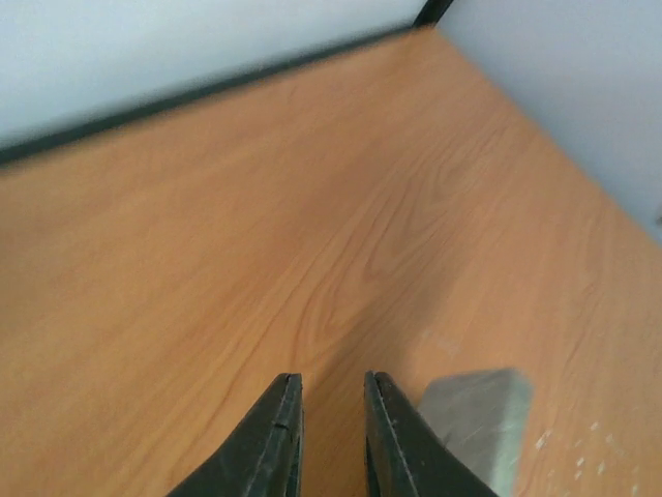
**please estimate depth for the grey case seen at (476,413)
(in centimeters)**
21.2 cm.

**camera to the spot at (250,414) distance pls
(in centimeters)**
7.1 cm.

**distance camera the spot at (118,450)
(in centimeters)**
19.0 cm.

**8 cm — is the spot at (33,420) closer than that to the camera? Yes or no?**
No.

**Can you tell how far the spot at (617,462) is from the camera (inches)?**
13.5 in.

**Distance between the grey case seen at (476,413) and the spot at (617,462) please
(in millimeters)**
234 mm.

